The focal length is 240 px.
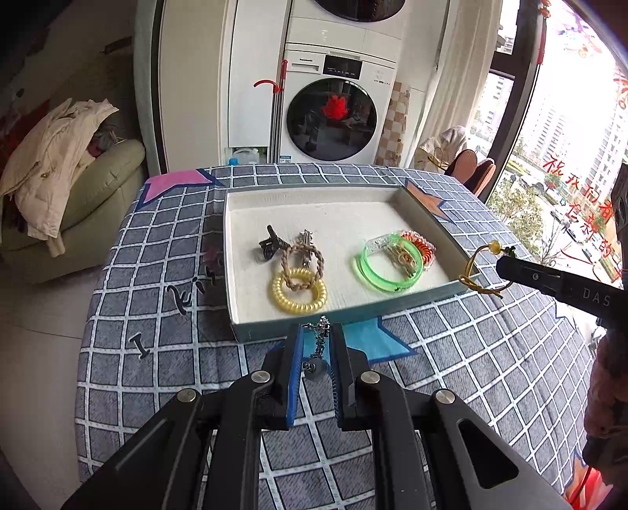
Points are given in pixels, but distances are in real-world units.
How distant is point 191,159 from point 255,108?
17.74 inches

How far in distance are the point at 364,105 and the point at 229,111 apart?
0.725 metres

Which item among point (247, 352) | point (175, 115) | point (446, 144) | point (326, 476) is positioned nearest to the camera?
point (326, 476)

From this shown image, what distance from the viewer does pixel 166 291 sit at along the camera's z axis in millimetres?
228

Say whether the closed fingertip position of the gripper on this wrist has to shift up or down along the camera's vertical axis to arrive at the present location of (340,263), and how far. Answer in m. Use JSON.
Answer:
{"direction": "up", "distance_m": 0.040}

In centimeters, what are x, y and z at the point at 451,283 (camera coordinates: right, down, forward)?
(15.2, 1.7, 24.2)

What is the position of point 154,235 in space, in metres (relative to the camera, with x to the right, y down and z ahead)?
(-0.230, -0.047, 0.285)

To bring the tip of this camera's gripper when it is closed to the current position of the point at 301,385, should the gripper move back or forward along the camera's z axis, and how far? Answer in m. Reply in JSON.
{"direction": "forward", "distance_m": 0.055}

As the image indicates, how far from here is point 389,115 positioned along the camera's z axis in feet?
3.924

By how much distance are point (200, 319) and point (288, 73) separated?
1214 millimetres

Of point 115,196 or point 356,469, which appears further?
point 115,196

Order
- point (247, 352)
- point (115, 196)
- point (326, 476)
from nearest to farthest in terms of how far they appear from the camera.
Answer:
1. point (326, 476)
2. point (247, 352)
3. point (115, 196)

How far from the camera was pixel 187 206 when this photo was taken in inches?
13.10

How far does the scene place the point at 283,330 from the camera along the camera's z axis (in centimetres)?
20.1

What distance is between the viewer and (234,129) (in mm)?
1104

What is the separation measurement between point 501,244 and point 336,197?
0.354 m

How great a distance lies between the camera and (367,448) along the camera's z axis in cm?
15.1

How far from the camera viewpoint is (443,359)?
214 millimetres

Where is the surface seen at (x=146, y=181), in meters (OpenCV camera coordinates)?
(-0.339, -0.173, 0.373)

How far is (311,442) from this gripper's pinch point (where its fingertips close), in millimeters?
102

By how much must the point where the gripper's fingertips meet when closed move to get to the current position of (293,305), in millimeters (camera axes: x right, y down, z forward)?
(-22, 0, 98)

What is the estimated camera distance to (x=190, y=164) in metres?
0.905

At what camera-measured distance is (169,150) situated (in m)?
0.826

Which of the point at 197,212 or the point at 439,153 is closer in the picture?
the point at 197,212

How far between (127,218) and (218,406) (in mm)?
379

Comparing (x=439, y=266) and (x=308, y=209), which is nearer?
(x=439, y=266)

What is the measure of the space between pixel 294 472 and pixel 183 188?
43.9 cm
